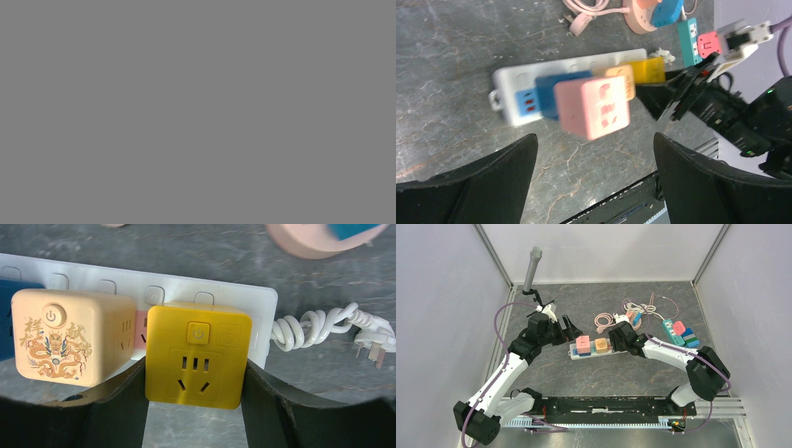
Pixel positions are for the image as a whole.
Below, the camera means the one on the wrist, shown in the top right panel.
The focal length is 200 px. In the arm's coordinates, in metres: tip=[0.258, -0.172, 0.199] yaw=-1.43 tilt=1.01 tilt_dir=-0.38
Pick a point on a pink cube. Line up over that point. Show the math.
Pink cube: at (594, 107)
Spot straight below the gripper: (523, 122)
Offset right in the picture ≈ 0.030 m
Offset up in the picture ≈ 0.021 m
Picture right, in the arm's axes = (cos(yaw), sin(yaw)) = (cos(-1.43), sin(-1.43)) = (0.140, -0.990)
Picture up, in the arm's axes = (-sin(yaw), cos(yaw)) = (0.990, 0.140)
Move = offset right * picture right + offset up * picture up = 0.030 * (0.140, -0.990) + 0.021 * (0.990, 0.140) = (0.025, -0.027) m
New position = tip + move = (0.258, -0.172) + (0.025, -0.027) = (0.283, -0.199) m
Length of the move = sqrt(0.025^2 + (-0.027)^2) = 0.037 m
Already lined up (within 0.02 m)? 0.037 >= 0.02, so no
